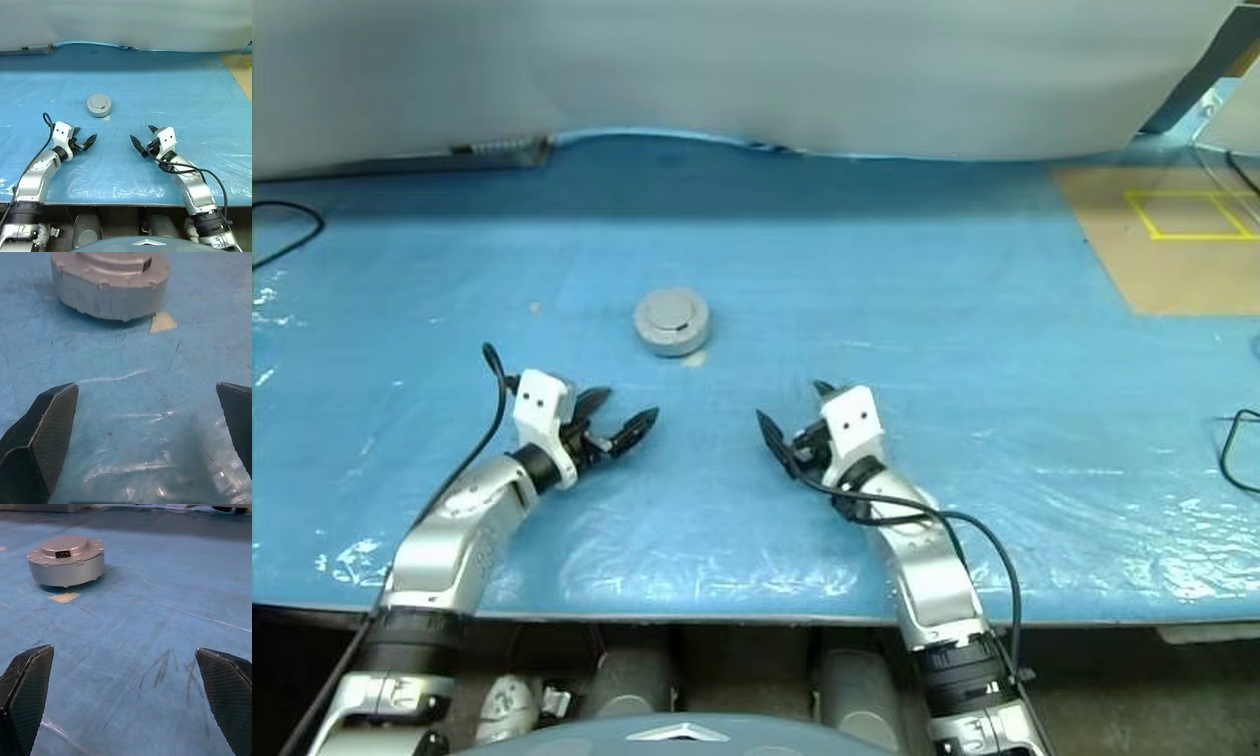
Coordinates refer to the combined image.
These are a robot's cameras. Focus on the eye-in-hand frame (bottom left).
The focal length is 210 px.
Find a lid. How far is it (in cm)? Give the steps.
Position in the image: (65, 545)
Opposite edges: (30, 569), (103, 553)
Apparent size = √((103 − 30)² + (569 − 553)²) = 75 px
Actual size ≈ 8.5 cm
Distance = focal length × actual size / apparent size = 210 × 8.5 / 75 = 23.8 cm
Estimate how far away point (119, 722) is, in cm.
11.6
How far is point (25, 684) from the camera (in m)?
0.069
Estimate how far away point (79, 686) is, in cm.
13.7
